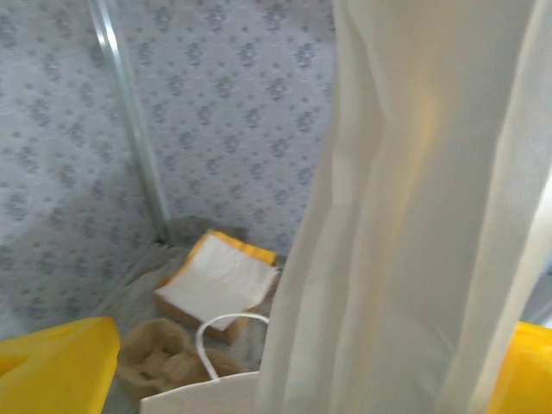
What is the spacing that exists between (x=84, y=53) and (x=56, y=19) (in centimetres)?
7.4

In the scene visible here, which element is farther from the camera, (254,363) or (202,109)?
(202,109)

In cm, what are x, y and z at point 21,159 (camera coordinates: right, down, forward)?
(-44.9, -8.4, 57.9)

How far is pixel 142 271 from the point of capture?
0.870 metres

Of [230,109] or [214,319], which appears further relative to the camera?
[230,109]

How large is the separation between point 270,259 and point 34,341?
72.6 cm

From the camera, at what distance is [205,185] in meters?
0.875

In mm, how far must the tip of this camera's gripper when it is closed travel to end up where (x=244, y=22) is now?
667

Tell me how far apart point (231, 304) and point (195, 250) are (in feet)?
0.611

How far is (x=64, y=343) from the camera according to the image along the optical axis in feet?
0.242

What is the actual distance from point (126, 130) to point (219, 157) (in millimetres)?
234

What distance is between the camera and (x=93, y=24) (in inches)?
26.88

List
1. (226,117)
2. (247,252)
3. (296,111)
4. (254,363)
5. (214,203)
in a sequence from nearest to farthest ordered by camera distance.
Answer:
(254,363), (296,111), (226,117), (247,252), (214,203)

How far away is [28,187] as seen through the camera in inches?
23.54

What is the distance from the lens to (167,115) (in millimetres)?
788

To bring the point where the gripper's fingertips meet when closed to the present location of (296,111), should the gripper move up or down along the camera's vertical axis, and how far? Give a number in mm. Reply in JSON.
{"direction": "up", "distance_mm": 234}

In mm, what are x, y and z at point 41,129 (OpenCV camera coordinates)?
(-434, -141, 609)

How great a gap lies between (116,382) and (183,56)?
25.64 inches

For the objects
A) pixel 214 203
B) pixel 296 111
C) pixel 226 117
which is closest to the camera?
pixel 296 111

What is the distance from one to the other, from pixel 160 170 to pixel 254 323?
18.21 inches

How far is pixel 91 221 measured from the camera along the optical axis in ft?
2.466

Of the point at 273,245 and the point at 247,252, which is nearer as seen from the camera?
the point at 247,252

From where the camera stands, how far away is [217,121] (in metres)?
0.763

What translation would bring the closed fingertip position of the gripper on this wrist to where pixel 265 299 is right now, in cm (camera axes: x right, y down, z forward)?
(-3.5, 17.4, 67.7)

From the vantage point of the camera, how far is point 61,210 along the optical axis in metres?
0.671

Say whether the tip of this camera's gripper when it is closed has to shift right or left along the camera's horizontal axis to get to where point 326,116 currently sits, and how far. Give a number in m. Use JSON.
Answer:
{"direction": "right", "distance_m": 0.093}

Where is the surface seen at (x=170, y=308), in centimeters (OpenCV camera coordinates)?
(-23.4, 21.4, 71.7)
